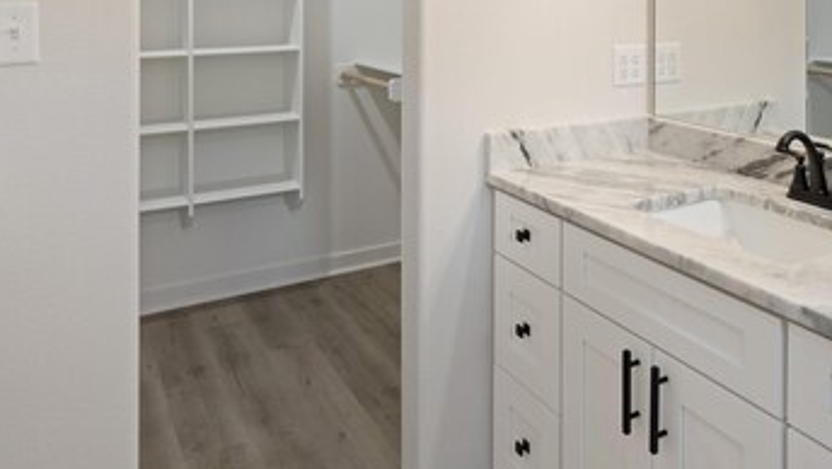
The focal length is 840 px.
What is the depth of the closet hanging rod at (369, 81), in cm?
410.9
